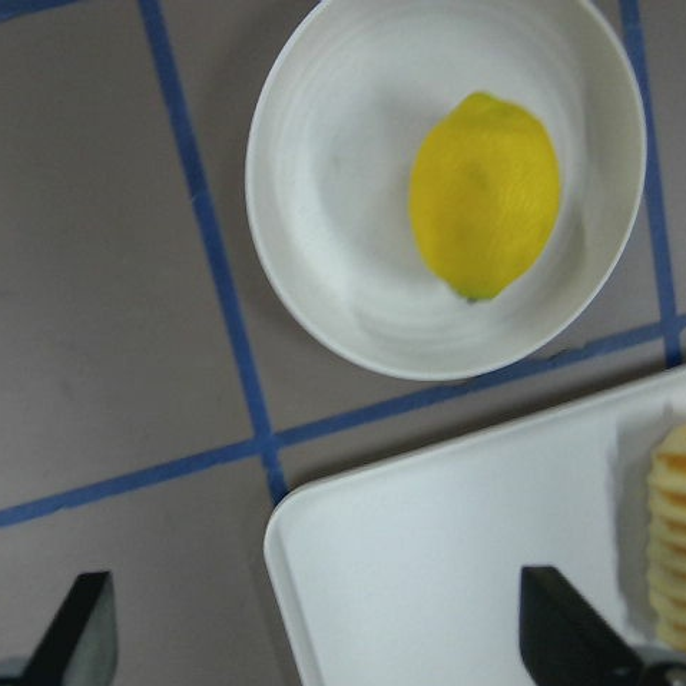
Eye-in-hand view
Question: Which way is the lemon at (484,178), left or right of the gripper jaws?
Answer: Right

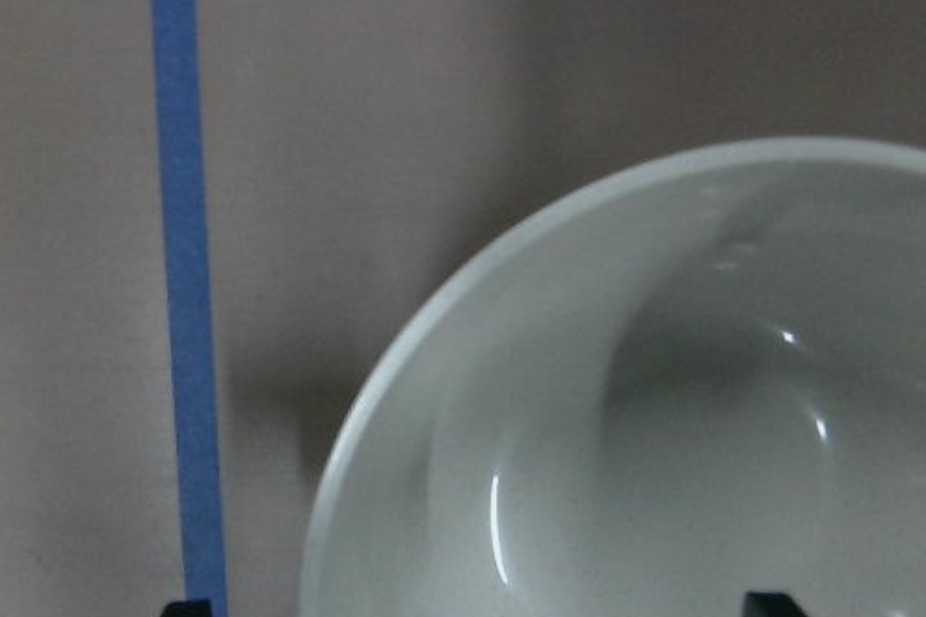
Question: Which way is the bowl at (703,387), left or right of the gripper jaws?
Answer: Right

